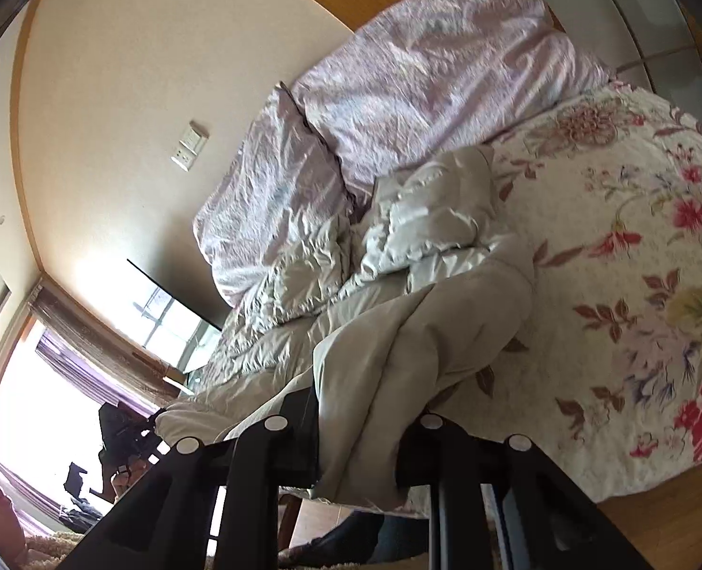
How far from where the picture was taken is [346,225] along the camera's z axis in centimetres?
43.3

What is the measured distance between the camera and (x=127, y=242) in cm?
121.2

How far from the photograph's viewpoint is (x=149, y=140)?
750 mm

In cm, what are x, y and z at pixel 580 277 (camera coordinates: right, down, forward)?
(18.4, -0.8, 18.0)

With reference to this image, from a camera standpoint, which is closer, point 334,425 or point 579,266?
point 334,425

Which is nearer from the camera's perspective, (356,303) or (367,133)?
(356,303)

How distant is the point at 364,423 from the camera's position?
8.0cm

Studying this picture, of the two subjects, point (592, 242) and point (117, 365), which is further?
point (117, 365)

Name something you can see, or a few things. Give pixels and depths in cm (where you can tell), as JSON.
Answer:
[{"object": "wall switch plate", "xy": [190, 144], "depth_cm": 75.4}, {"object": "bright window", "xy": [46, 412]}]

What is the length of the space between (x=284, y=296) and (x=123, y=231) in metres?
1.334

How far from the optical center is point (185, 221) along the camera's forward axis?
102.9 centimetres

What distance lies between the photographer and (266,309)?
1.453ft

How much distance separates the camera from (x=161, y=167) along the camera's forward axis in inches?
32.85

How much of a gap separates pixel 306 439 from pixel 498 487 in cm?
5.7

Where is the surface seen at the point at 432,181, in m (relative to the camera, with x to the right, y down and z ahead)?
(0.090, -0.115, 0.300)

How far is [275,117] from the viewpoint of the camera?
58.0 cm

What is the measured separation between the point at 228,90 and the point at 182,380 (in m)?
2.540

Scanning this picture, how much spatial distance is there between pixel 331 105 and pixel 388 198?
0.771 ft
